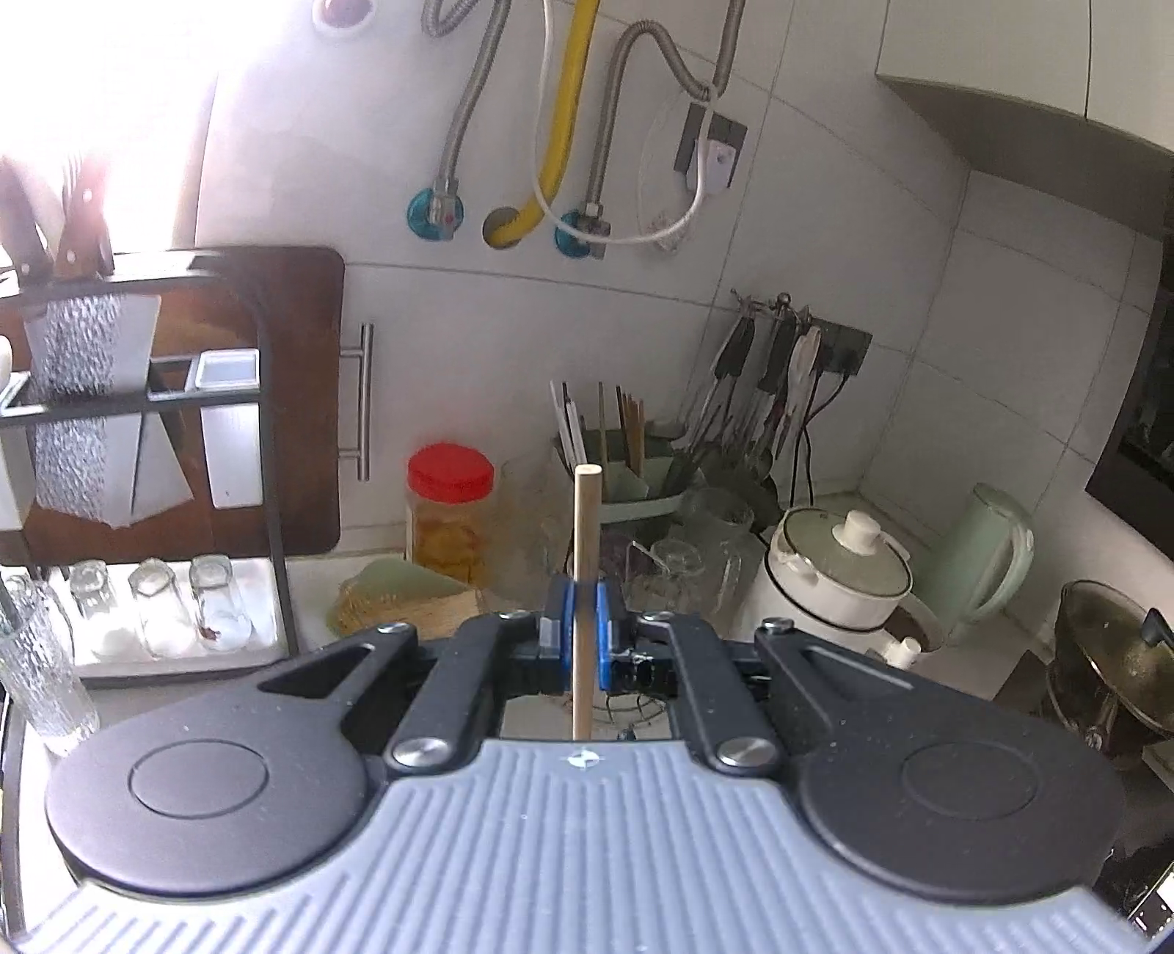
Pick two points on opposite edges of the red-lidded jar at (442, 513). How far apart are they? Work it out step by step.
True size ~ 8.7 cm
Endpoints: (408, 510), (488, 517)
Apparent size = sqrt((488 - 408)**2 + (517 - 510)**2) = 80 px
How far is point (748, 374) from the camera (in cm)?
70.8
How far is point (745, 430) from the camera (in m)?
0.729
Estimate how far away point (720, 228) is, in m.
0.644
